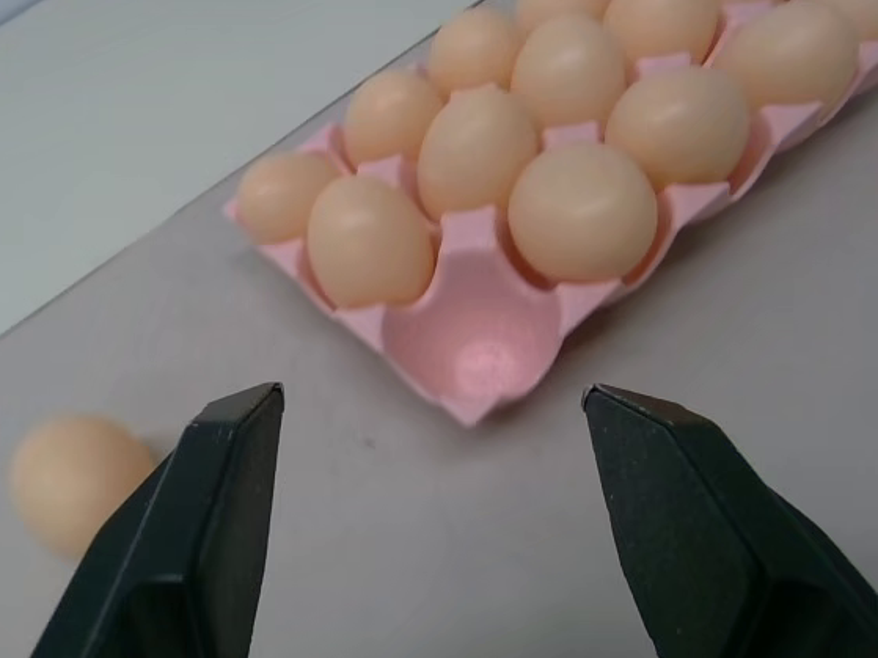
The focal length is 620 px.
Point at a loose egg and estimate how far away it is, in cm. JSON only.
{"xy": [74, 476], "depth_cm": 16.6}
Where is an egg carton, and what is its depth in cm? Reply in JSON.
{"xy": [478, 347], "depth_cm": 18.2}
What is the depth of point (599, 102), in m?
0.20
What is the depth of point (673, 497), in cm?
7.5
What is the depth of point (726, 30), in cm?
21.0
